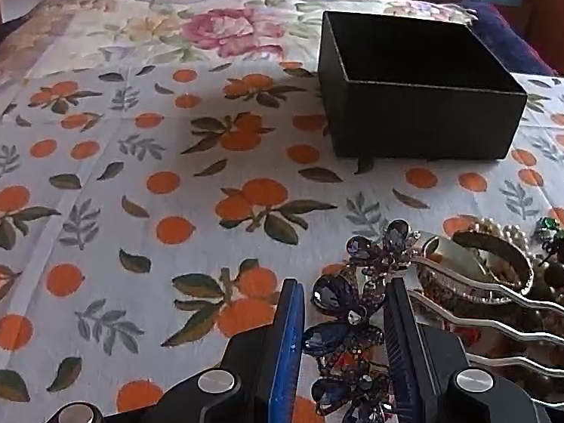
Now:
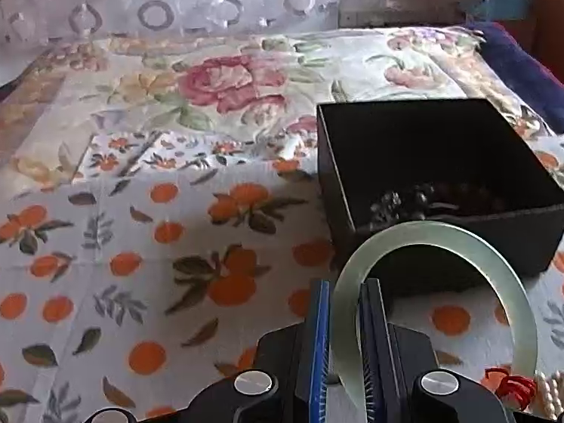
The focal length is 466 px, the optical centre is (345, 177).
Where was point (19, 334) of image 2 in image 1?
[47, 167]
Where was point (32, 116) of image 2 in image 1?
[42, 45]
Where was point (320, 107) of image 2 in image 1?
[326, 15]
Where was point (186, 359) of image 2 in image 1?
[197, 184]
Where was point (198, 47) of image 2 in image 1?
out of view
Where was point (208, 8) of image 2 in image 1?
out of view
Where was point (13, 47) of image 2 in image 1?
out of view
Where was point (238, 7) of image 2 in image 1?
out of view
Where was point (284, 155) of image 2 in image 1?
hidden
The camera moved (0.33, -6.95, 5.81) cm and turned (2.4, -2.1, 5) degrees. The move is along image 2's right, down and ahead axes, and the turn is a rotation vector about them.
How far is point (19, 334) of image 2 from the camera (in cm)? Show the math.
Match in image 1: (47, 167)
Lens distortion: too large to triangulate
Depth ≈ 21.0 cm
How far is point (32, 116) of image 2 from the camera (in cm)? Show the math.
Match in image 1: (42, 45)
Lens distortion: too large to triangulate
Depth ≈ 84.4 cm
